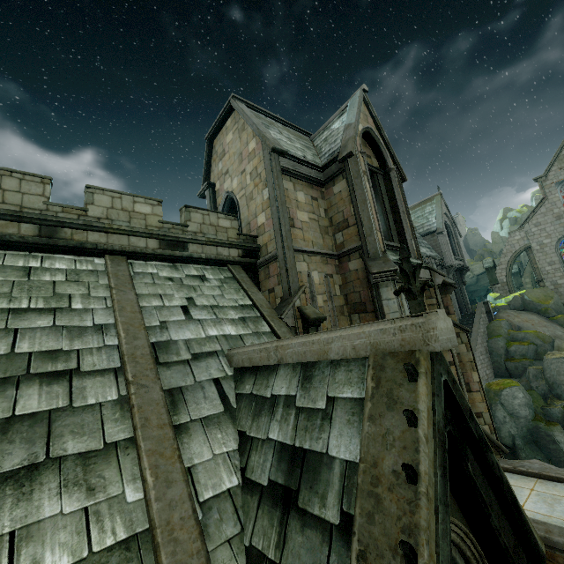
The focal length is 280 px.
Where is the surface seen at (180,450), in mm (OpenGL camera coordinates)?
(-1679, -2784, -4652)

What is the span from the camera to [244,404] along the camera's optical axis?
5699 mm

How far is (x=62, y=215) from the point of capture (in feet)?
26.3

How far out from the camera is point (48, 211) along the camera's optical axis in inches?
309

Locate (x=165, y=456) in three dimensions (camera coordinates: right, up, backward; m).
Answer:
(-1.86, -2.77, -4.49)

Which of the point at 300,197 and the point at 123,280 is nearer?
the point at 123,280

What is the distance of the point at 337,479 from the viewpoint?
3.42 m

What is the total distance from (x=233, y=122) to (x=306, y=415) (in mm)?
14521

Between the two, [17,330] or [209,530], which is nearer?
[209,530]

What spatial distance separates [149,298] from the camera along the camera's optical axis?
779 centimetres

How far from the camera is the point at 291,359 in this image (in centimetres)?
505

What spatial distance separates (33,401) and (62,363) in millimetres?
826

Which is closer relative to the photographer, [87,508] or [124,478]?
[87,508]

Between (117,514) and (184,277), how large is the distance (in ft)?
21.5

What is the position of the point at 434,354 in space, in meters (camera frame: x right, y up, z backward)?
(1.76, -0.84, -3.24)

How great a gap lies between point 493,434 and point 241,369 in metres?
13.2

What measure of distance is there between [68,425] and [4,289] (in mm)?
3846

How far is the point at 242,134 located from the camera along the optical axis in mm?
13547

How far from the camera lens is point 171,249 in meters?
9.73

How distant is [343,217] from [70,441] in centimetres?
1111

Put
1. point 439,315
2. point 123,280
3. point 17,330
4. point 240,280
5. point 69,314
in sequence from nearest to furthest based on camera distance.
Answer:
point 439,315 < point 17,330 < point 69,314 < point 123,280 < point 240,280

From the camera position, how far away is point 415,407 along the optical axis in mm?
2998

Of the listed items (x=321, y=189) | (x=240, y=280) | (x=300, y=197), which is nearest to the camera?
(x=240, y=280)
